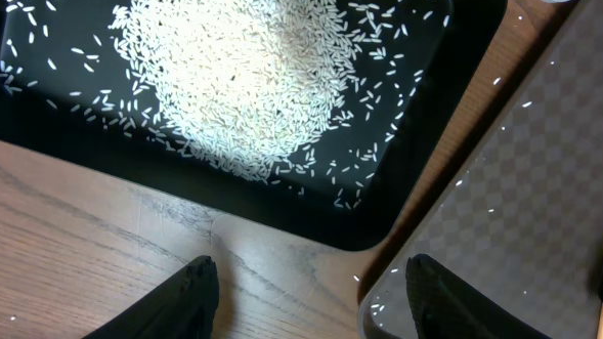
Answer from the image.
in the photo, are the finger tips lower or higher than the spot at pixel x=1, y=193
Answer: The finger tips are lower in the photo.
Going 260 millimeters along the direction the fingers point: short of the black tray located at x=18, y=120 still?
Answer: no
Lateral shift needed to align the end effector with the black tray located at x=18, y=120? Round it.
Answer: 0.18 meters to the left, approximately.
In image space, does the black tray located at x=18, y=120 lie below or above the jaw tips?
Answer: In the image, the black tray located at x=18, y=120 is above the jaw tips.
